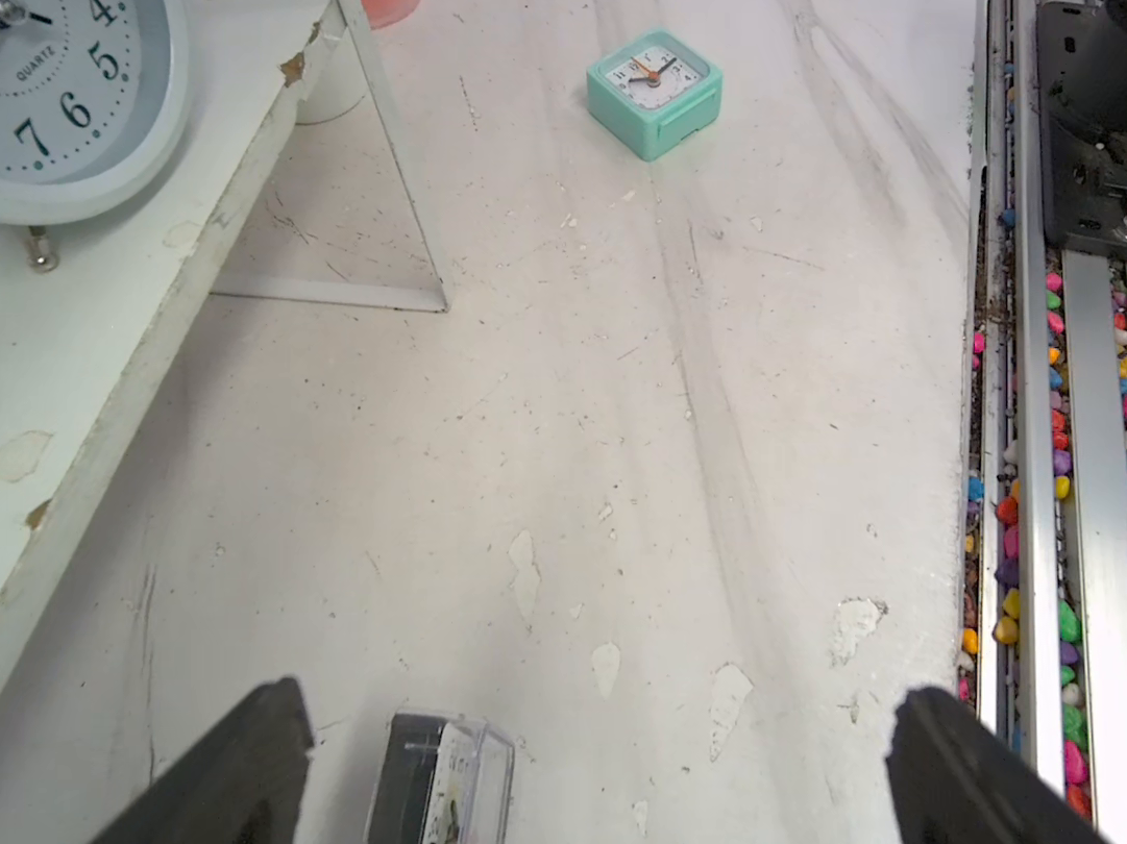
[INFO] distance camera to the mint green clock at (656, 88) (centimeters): 41.4
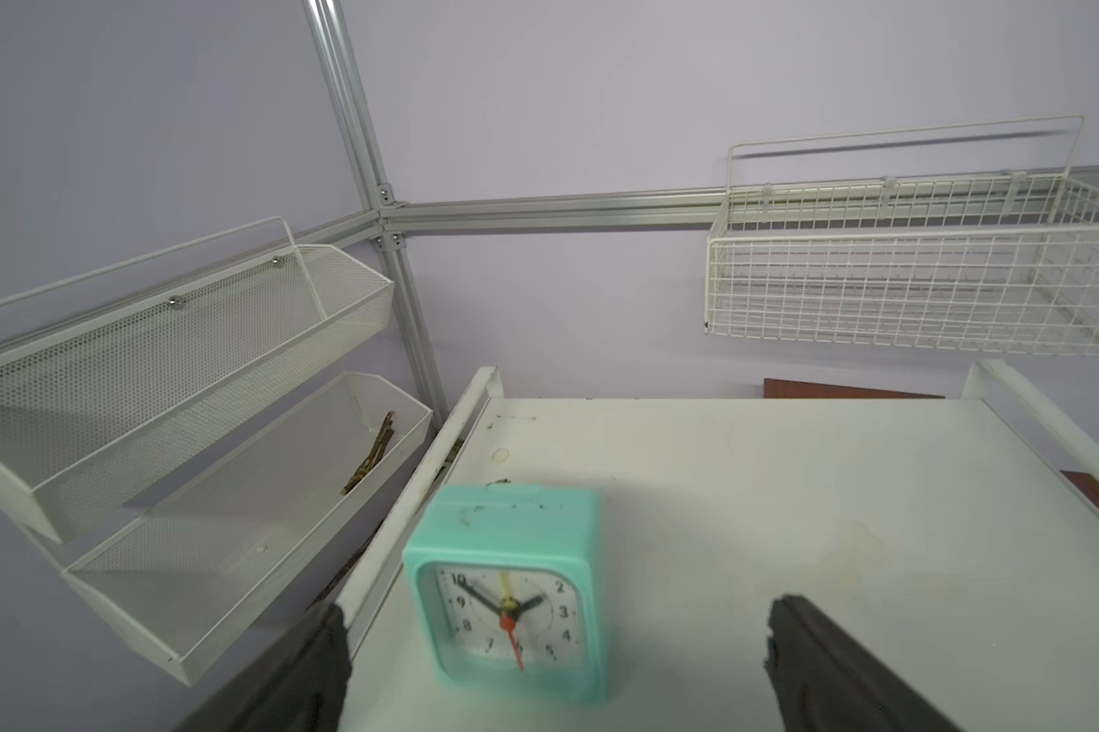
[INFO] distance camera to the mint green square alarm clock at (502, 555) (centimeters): 13.2
